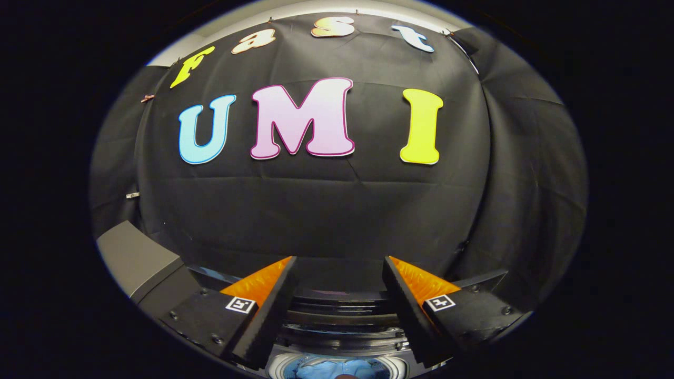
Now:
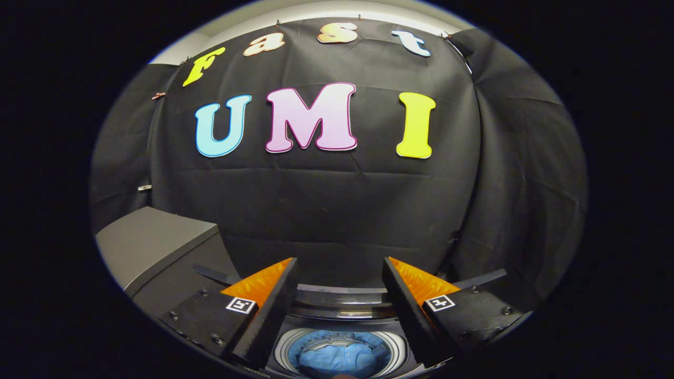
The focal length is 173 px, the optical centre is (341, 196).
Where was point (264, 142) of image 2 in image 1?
[248, 147]
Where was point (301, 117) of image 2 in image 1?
[290, 117]
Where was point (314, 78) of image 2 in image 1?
[305, 74]
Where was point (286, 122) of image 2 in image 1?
[273, 123]
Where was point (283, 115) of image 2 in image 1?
[269, 116]
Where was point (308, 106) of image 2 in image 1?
[298, 105]
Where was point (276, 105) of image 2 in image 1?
[261, 104]
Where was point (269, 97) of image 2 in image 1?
[255, 95]
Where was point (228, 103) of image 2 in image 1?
[212, 104]
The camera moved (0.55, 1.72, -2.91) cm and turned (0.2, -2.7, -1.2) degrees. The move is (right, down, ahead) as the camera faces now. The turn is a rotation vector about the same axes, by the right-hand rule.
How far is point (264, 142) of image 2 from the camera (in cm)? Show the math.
Match in image 1: (248, 147)
Lens distortion: too large to triangulate
Depth ≈ 55.7 cm
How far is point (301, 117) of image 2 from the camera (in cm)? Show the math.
Match in image 1: (290, 117)
Lens distortion: too large to triangulate
Depth ≈ 52.3 cm
